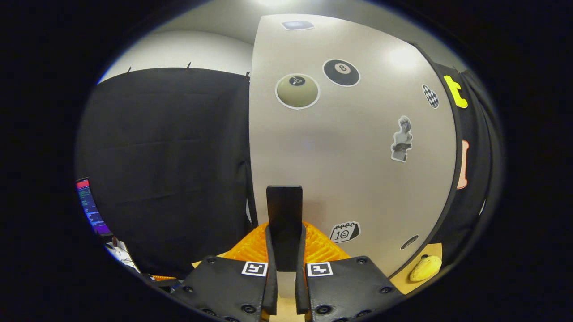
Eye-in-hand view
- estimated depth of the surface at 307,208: 14.2 cm
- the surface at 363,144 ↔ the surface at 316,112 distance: 5.8 cm
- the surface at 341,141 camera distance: 12.9 cm
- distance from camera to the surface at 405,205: 12.1 cm
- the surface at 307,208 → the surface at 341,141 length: 8.3 cm
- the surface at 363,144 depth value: 12.7 cm
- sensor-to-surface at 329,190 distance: 13.5 cm
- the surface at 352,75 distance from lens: 11.8 cm
